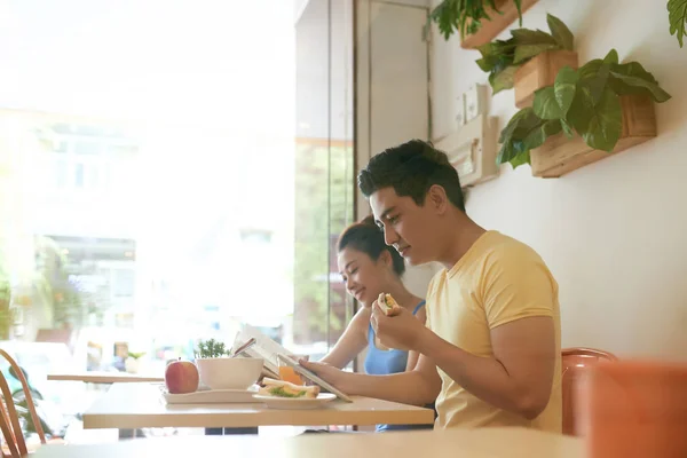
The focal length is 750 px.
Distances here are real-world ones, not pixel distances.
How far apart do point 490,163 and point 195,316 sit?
149 cm

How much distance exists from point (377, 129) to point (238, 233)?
77 cm

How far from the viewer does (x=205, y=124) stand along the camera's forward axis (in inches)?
132

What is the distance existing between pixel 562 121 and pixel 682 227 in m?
0.34

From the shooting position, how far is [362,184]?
5.68ft

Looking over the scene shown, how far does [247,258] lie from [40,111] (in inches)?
42.2

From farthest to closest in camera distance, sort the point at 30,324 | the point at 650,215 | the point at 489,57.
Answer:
the point at 30,324 → the point at 489,57 → the point at 650,215

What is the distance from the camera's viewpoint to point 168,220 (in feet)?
10.7

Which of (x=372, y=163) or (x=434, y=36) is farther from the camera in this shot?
(x=434, y=36)

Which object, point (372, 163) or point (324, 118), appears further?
point (324, 118)

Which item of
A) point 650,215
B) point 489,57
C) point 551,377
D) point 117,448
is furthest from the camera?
point 489,57

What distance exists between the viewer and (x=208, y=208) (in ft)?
10.9

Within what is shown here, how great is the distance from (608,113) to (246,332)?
974 mm

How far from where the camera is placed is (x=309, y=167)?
130 inches

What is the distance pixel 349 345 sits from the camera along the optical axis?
7.70 feet

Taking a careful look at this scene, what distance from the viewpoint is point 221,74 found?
3348 millimetres

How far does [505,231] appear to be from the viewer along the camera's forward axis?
2420 millimetres

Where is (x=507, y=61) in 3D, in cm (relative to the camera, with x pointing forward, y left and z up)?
(206, -45, 46)

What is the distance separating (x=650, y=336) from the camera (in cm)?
166

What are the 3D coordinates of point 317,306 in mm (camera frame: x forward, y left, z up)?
(3205, 111, -332)

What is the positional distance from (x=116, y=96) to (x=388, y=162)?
1.95 m

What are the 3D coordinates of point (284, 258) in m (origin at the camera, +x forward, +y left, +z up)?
(3.38, 0.27, -0.13)

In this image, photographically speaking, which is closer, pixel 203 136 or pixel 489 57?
pixel 489 57
